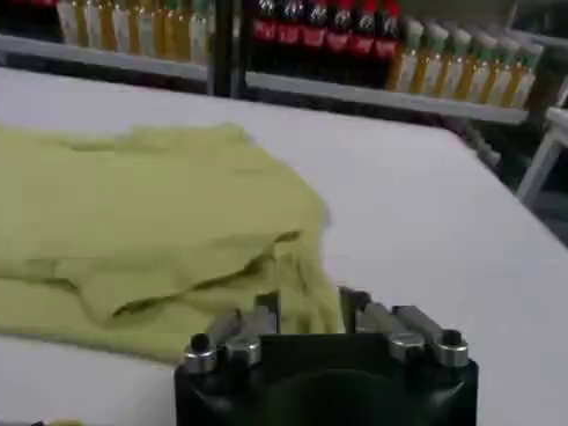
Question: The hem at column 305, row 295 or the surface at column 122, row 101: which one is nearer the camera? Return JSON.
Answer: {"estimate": "hem at column 305, row 295"}

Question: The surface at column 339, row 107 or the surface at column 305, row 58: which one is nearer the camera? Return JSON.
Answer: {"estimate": "surface at column 305, row 58"}

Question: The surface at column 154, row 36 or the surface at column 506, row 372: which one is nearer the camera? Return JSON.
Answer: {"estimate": "surface at column 506, row 372"}

